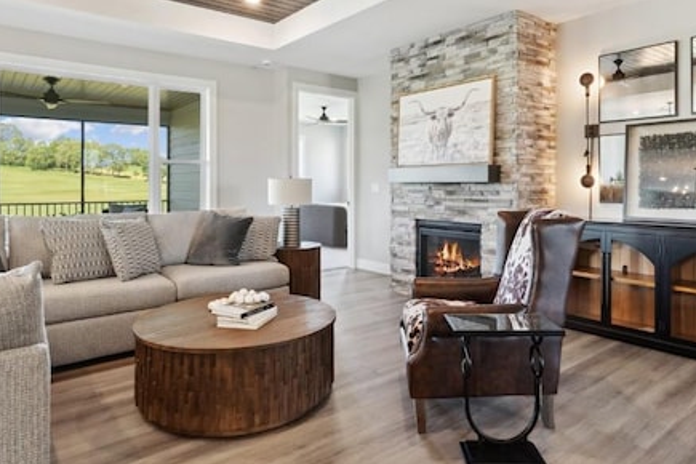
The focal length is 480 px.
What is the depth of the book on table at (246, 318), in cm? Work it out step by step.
Endpoints: (216, 323), (278, 313)
Physical span ≈ 33.4 cm
Apparent span = √((278 - 216)² + (323 - 313)²) = 63 px
Distance from the camera = focal length × physical span / apparent span = 480 × 33.4 / 63 = 254.5 cm
